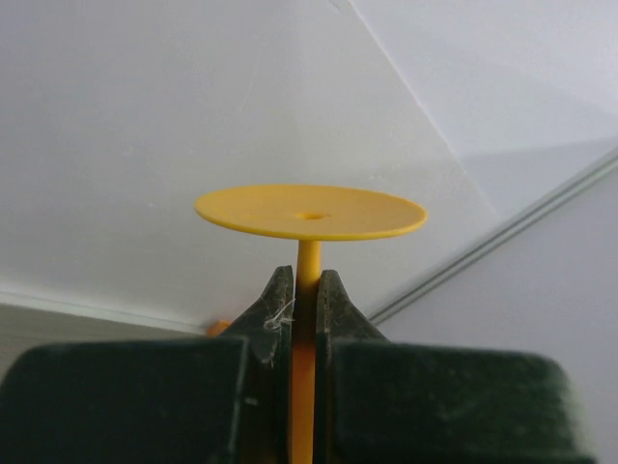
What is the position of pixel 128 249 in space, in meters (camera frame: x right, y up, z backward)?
(-0.264, -0.024, -0.552)

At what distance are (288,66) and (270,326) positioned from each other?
15.73 inches

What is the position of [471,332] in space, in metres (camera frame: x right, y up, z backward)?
(0.384, -0.233, -0.889)

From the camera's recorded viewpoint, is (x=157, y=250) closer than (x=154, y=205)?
No

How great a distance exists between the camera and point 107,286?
59.3 cm

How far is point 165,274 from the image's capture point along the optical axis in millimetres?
620

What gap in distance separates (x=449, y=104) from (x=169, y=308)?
0.584 meters

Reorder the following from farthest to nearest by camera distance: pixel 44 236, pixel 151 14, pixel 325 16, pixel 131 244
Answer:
1. pixel 131 244
2. pixel 44 236
3. pixel 325 16
4. pixel 151 14

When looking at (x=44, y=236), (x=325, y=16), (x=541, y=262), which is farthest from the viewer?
(x=541, y=262)

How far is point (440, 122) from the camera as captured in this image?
1.888 ft

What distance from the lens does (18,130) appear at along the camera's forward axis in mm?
378

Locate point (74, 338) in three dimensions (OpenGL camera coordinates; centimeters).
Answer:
(-34.7, -15.6, -55.5)

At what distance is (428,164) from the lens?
63.8 cm

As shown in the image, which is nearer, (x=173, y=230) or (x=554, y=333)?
(x=173, y=230)

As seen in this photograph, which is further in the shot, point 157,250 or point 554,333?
point 554,333

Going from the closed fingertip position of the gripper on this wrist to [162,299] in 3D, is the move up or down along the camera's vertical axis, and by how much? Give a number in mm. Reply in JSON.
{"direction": "down", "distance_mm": 99}

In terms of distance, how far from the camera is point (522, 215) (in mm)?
870

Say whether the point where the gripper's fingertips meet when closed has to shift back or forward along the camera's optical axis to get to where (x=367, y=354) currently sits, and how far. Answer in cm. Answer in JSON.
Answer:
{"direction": "back", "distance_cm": 11.6}

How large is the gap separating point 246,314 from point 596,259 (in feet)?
3.013

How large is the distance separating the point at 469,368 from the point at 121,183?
50.2 centimetres

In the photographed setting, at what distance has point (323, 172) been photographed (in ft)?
1.872

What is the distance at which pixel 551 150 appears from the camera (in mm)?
727

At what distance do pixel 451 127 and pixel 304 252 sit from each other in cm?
54.9

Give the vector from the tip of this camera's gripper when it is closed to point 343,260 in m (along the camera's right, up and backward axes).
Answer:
(0.072, -0.038, -0.624)

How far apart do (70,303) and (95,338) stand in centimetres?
7.0

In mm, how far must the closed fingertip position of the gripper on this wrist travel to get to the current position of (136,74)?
336

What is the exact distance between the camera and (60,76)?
1.168 ft
